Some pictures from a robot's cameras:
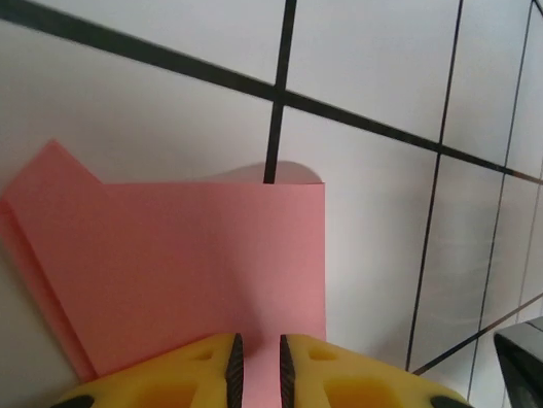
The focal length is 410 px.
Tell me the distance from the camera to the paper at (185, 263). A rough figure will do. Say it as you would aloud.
Eight centimetres
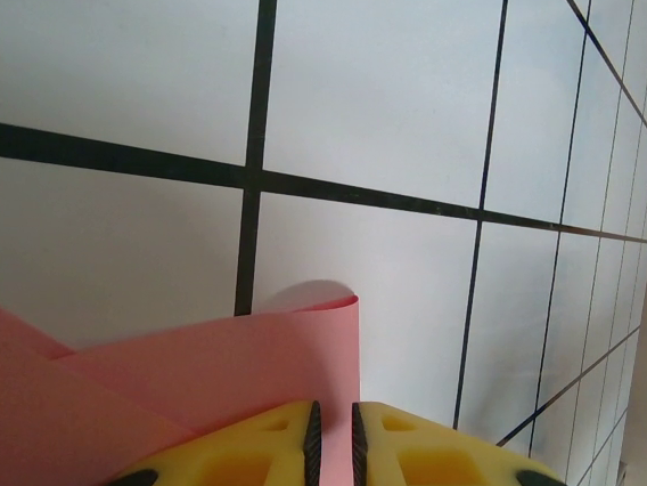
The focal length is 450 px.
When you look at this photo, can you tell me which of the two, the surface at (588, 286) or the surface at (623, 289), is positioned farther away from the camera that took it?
The surface at (623, 289)
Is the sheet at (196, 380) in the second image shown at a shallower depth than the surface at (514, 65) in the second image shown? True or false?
True
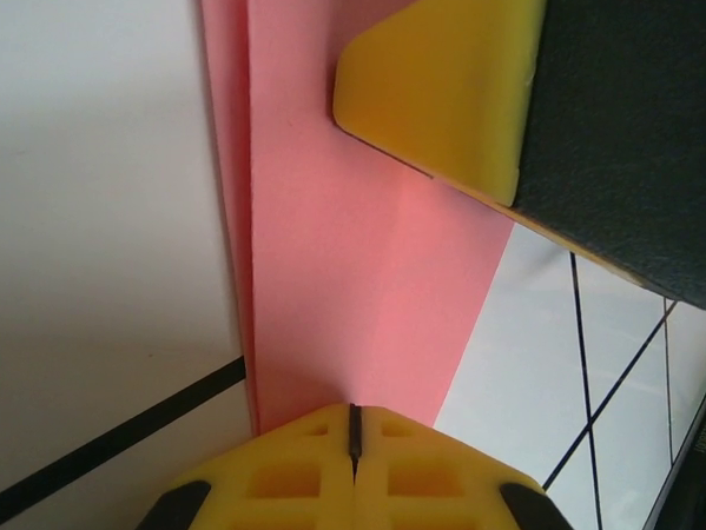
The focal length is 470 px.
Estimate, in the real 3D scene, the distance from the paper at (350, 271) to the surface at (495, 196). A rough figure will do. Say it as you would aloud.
Four centimetres
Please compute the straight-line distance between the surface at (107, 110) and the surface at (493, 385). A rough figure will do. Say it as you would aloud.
Twelve centimetres
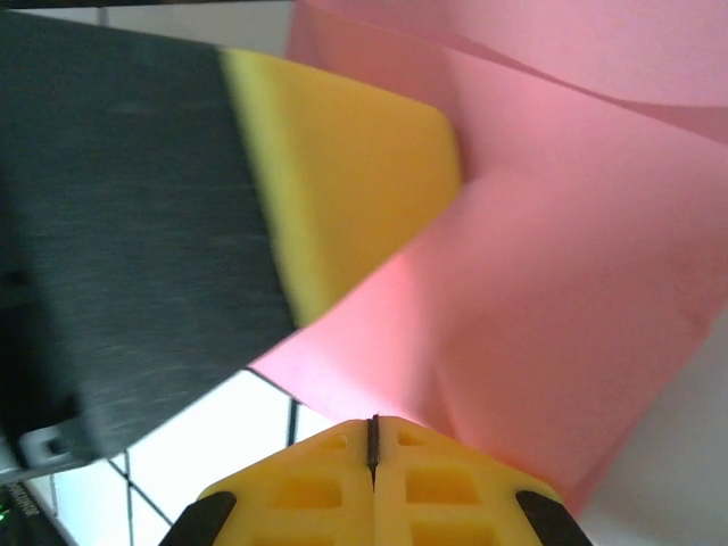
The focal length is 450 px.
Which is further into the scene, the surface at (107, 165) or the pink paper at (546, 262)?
The pink paper at (546, 262)
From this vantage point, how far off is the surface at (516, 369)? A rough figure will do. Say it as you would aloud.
Nine centimetres
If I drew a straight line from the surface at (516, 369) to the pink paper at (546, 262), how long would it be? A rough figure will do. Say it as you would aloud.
Two centimetres
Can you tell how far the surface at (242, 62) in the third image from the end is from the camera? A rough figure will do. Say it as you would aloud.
Eight centimetres
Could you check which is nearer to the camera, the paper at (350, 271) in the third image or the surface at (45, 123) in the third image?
The surface at (45, 123) in the third image
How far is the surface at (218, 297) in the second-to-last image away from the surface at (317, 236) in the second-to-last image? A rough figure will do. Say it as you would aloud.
Two centimetres
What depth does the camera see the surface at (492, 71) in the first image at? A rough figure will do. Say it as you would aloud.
Twenty centimetres
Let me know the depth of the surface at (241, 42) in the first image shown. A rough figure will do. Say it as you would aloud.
Nine centimetres
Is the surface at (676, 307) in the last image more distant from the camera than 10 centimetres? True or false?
False
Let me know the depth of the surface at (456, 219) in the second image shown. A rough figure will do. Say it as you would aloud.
Fourteen centimetres
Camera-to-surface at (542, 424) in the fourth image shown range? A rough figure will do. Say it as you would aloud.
Nine centimetres
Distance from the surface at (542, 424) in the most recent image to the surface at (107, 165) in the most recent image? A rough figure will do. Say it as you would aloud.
Eight centimetres
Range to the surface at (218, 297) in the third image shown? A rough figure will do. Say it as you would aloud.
Eight centimetres
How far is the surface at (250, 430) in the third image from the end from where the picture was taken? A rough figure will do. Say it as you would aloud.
Eight centimetres
